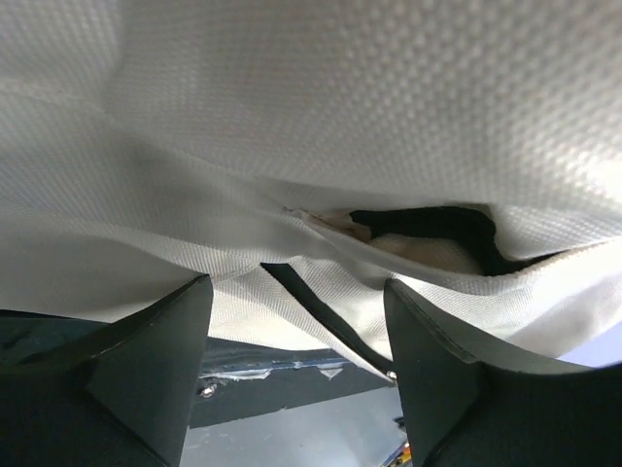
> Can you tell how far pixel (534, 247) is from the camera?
about 9.2 cm
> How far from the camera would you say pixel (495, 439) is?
about 6.1 cm
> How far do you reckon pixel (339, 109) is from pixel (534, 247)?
about 6.2 cm
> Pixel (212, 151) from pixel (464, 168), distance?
about 5.1 cm
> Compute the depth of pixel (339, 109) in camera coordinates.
about 6.4 cm
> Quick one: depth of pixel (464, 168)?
about 6.8 cm
